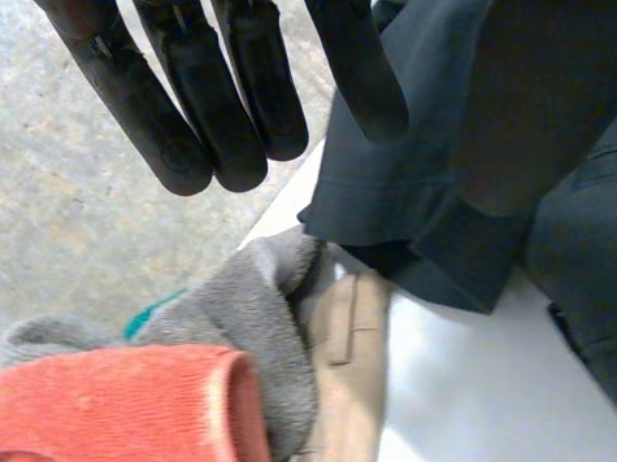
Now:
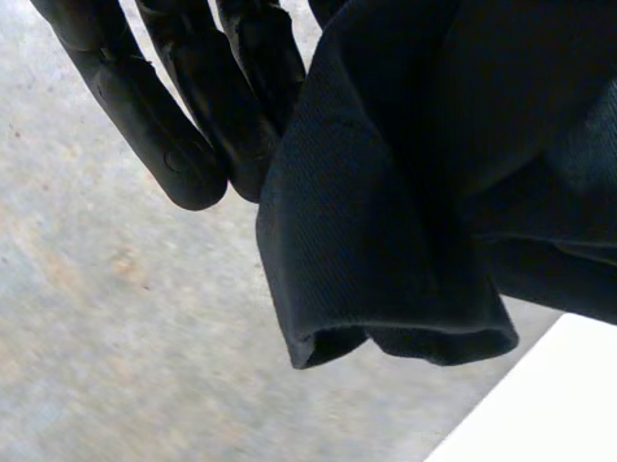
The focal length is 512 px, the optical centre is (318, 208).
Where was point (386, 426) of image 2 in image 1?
hidden
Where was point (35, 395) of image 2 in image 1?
out of view
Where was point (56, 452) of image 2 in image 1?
out of view
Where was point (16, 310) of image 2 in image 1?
out of view
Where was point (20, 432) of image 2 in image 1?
out of view
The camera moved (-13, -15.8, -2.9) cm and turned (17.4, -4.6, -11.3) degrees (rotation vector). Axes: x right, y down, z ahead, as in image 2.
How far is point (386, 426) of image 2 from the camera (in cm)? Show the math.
Match in image 1: hidden, so can't triangulate
Depth ≈ 61.0 cm
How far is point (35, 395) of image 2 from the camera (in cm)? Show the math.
Match in image 1: out of view, so can't triangulate
Depth ≈ 50.6 cm
